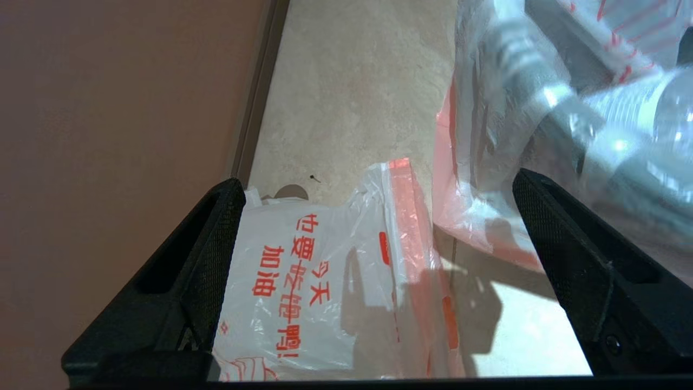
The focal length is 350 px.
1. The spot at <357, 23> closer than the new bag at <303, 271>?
No
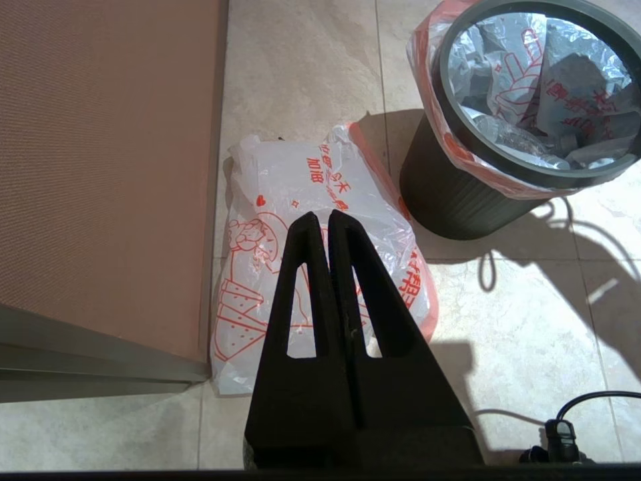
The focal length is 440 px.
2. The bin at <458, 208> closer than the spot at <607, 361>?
Yes
